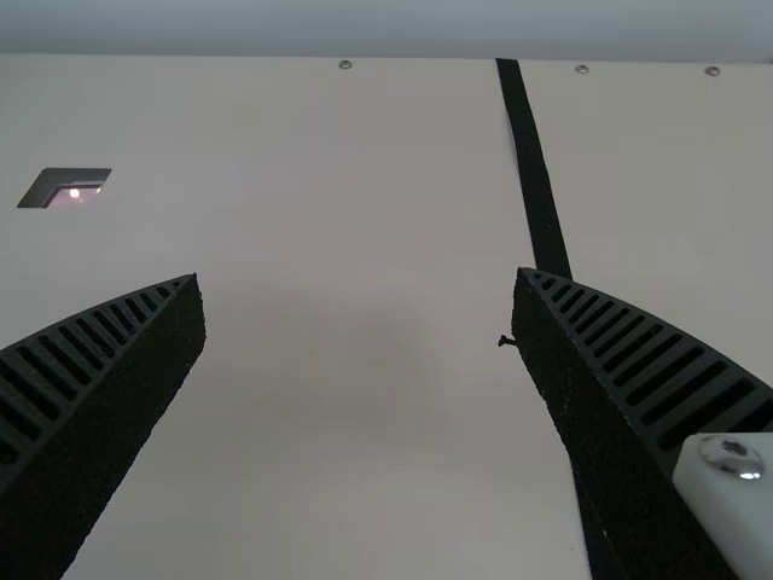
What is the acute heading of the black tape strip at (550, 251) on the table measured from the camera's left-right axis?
88 degrees

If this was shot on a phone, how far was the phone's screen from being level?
37 degrees

